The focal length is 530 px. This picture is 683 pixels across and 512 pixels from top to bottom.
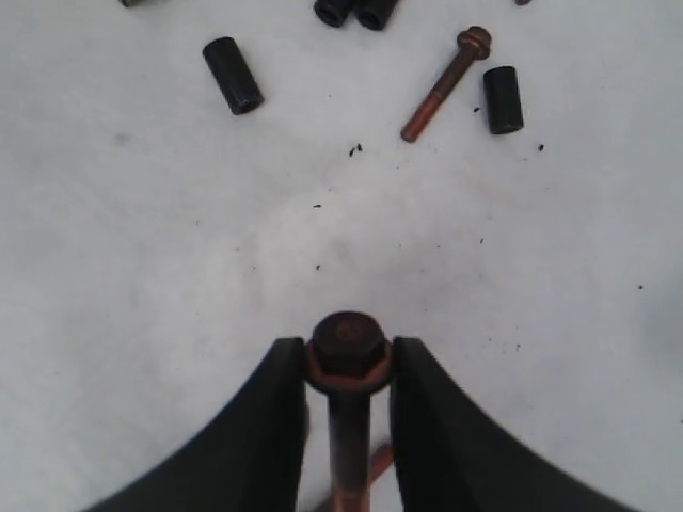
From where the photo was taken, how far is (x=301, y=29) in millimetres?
275

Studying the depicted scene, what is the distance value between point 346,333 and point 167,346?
0.541 ft

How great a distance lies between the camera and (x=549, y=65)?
11.96 inches

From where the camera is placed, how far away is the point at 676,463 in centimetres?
29.9

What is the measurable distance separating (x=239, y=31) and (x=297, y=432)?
222mm

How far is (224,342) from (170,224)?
0.206ft

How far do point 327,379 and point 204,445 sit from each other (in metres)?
0.037

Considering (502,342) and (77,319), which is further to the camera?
(502,342)

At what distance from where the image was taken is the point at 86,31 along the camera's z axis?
0.253 meters

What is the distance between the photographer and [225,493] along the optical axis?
0.206ft

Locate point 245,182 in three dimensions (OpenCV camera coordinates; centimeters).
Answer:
(-4.8, -2.5, 26.3)

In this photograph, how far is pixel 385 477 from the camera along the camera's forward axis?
0.874 ft

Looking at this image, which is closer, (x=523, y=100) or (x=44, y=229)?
(x=44, y=229)

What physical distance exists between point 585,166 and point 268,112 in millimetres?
181

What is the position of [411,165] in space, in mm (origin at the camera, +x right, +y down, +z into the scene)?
(37, -36, 282)

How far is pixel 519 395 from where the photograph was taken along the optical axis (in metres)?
0.284

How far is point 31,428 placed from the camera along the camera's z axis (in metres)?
0.236

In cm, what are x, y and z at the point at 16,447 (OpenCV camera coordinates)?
(-14.3, 9.4, 23.4)

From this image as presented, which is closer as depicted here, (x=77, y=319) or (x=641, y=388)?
(x=77, y=319)

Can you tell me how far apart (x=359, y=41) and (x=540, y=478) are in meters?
0.253

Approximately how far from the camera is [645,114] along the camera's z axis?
0.314 m
